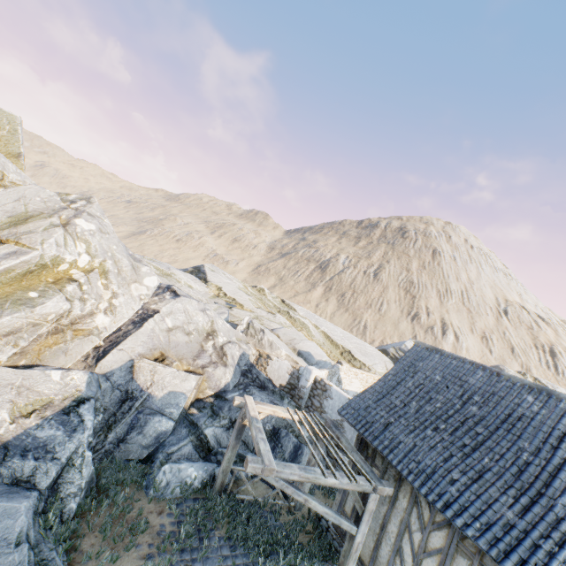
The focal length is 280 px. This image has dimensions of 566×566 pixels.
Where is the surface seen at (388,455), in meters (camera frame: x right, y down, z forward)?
(2.68, 4.39, 7.18)

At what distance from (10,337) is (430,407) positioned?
1240 centimetres

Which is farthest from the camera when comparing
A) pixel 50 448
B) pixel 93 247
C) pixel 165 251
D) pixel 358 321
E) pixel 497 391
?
pixel 165 251

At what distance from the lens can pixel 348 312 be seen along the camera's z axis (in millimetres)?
60344

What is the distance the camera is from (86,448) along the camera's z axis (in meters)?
7.09

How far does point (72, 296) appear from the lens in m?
9.77

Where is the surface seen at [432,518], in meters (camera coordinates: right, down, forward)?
(3.35, 5.26, 6.32)

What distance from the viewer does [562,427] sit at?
6.17 meters

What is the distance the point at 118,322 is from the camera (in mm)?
10617

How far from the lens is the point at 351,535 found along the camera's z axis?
21.7ft

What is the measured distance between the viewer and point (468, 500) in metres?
5.82

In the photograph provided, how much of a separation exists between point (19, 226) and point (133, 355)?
606 cm

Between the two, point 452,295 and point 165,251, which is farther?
point 165,251

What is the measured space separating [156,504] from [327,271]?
223ft

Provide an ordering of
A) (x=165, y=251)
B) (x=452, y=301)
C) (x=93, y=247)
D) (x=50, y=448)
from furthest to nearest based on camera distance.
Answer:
(x=165, y=251) > (x=452, y=301) > (x=93, y=247) > (x=50, y=448)

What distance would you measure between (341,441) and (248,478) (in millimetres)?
4018

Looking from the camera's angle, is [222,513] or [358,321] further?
[358,321]

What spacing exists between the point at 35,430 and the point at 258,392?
7.68 meters

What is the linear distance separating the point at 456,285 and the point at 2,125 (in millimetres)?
80922

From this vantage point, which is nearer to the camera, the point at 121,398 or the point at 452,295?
the point at 121,398

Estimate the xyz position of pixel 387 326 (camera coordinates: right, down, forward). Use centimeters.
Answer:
(2112, 882, 5703)

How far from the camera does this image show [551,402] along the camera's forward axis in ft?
21.9

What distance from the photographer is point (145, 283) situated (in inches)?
487
